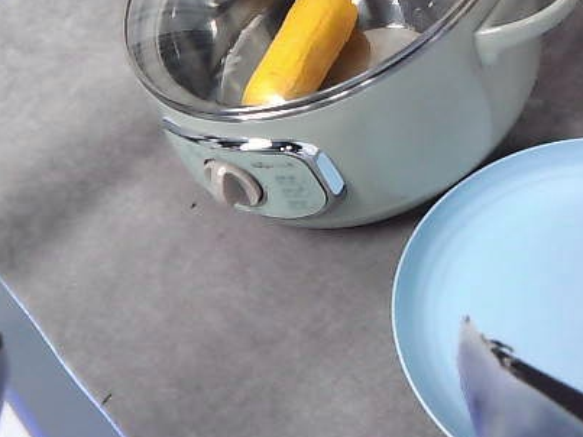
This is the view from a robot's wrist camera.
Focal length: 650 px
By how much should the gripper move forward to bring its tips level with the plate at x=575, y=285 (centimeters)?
20.3
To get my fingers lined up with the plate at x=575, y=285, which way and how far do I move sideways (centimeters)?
right by 18.2
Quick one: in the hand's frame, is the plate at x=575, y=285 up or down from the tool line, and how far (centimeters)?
down by 8.6
